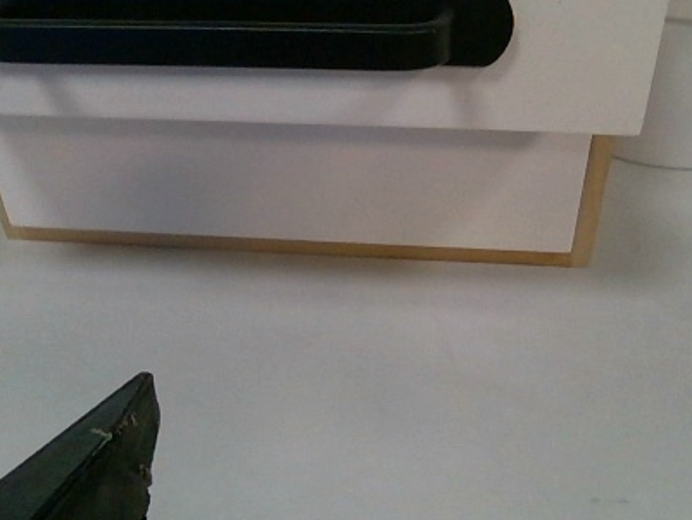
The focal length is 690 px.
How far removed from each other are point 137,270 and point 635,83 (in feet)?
0.91

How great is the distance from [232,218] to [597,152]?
204 millimetres

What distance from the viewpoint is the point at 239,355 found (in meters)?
0.33

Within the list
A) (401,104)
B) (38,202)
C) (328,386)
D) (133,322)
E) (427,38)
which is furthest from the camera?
(38,202)

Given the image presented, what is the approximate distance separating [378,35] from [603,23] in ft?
0.26

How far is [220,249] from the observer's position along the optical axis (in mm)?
409

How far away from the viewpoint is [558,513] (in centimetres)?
25.4

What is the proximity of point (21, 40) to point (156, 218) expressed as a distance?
6.45 inches

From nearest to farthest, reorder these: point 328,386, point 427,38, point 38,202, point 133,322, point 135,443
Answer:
point 135,443, point 427,38, point 328,386, point 133,322, point 38,202

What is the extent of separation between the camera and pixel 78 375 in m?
0.32

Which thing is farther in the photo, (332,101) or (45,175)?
(45,175)

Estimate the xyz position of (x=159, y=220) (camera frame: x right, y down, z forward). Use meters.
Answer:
(-0.108, -0.023, 0.401)

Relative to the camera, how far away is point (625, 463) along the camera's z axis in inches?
10.75

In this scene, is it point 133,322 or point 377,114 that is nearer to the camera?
point 377,114

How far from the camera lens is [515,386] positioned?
1.019ft

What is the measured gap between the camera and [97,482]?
0.270 feet

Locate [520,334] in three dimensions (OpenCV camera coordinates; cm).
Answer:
(8.7, 3.7, 34.1)

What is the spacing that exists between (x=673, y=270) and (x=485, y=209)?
11.6cm

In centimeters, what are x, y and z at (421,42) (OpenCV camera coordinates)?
(2.5, -7.2, 22.3)

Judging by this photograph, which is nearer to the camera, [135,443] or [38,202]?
[135,443]

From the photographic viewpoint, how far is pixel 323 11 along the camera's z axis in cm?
23.7

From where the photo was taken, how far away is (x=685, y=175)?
1.605ft

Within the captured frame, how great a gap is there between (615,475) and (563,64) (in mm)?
159
